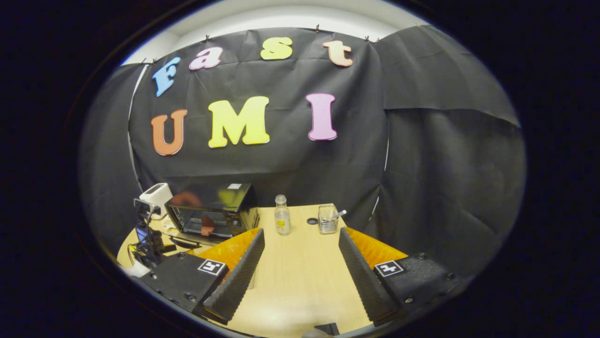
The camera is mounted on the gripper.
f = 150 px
Query: Point [228, 190] or point [263, 92], which one's closer?
Result: Comparing how far point [263, 92] and point [228, 190] are from the camera, the nearer is point [228, 190].
Query: Let me check the distance from point [185, 115] to point [228, 190].
Result: The straight-line distance between point [185, 115] and point [228, 190] is 62.7 centimeters.
Query: What is the distance between the camera and point [281, 67]?
Result: Point [281, 67] sits 67.0 centimeters from the camera.
Query: distance from camera to point [231, 225]?
Result: In this image, the depth of point [231, 225] is roughly 43.6 centimeters.
Query: Tell me if point [185, 115] is beyond 40 centimeters from the camera.
Result: Yes.
Query: i need the depth for point [316, 119]
Result: The z-distance from the camera to point [316, 119] is 78.3 centimeters.
